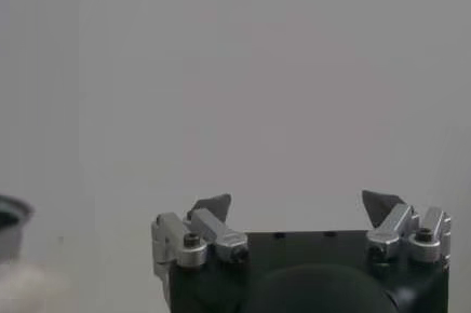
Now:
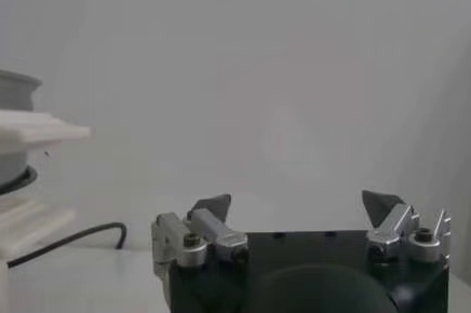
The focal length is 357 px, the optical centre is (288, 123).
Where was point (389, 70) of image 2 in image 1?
[419, 151]
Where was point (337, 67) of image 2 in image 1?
[362, 148]
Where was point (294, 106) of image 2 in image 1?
[315, 191]
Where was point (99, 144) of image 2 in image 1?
[112, 230]
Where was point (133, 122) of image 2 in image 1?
[147, 207]
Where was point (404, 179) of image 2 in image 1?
hidden
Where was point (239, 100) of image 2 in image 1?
[256, 185]
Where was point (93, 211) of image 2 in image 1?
[101, 302]
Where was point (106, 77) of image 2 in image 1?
[122, 160]
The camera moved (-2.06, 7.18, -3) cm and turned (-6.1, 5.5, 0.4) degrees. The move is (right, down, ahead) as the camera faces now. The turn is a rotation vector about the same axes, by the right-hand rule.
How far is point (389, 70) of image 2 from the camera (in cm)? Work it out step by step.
In image 1: (419, 151)
Lens distortion: small
Without the rotation = (419, 151) rotated by (6.1, -5.5, -0.4) degrees = (381, 112)
Shift in y = 112 - 70 = 42 px
Pixels from centre = 112 - 123 = -11 px
Depth = (focal length × move down - pixels from centre × move ahead) / shift = (357 × 7.18 - (-11) × (-3)) / 42 = (2563.26 - 33) / 42 = 2530.26 / 42 = 60.2 cm
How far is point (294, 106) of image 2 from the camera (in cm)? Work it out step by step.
In image 1: (315, 191)
Lens distortion: small
Without the rotation = (315, 191) rotated by (6.1, -5.5, -0.4) degrees = (281, 152)
Shift in y = 152 - 106 = 46 px
Pixels from centre = 152 - 123 = 29 px
Depth = (focal length × move down - pixels from centre × move ahead) / shift = (357 × 7.18 - 29 × (-3)) / 46 = (2563.26 - (-87)) / 46 = 2650.26 / 46 = 57.6 cm
